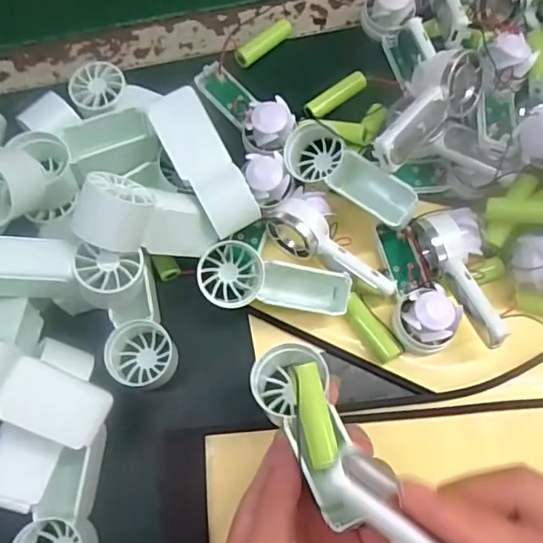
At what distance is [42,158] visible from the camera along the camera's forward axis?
1.182ft

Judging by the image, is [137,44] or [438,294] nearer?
[438,294]

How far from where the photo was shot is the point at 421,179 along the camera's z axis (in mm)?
382

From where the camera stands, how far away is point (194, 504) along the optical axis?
0.33 m

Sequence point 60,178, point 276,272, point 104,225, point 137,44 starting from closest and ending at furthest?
point 104,225 < point 60,178 < point 276,272 < point 137,44

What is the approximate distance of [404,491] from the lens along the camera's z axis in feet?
0.67

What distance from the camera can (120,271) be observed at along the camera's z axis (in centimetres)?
31.2

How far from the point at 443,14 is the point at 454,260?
7.38 inches

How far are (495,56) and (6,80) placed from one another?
361mm

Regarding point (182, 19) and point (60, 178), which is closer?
point (60, 178)

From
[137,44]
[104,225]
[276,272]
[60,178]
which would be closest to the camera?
[104,225]

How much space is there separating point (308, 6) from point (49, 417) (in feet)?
1.19

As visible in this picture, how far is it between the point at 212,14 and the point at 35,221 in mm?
225

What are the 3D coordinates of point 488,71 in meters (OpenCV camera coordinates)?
(0.144, -0.133, 0.360)

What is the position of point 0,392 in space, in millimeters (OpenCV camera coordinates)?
(-138, 61, 275)

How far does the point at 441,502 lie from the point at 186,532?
0.18 metres

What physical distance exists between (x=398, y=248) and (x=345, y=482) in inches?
7.73

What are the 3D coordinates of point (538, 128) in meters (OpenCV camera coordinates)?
(0.156, -0.084, 0.317)

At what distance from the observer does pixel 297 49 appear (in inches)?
17.07

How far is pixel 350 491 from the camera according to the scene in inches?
8.07

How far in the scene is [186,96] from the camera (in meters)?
0.33

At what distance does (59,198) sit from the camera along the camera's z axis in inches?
13.16

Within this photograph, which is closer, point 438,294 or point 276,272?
point 438,294
